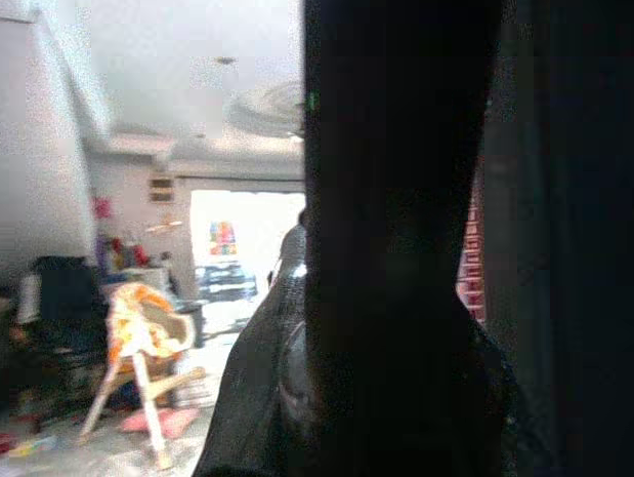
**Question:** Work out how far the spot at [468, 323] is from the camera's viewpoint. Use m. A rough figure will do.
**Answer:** Depth: 0.07 meters.

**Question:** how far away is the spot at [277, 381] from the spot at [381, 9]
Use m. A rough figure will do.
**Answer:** Somewhere around 0.05 meters.

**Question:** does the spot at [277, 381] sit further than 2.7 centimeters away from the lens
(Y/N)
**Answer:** Y

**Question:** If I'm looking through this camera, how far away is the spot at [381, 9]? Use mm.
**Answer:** Maybe 49 millimeters.

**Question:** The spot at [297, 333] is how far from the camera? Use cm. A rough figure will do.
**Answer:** 6 centimeters from the camera.

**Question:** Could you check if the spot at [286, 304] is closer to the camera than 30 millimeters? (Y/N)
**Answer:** N

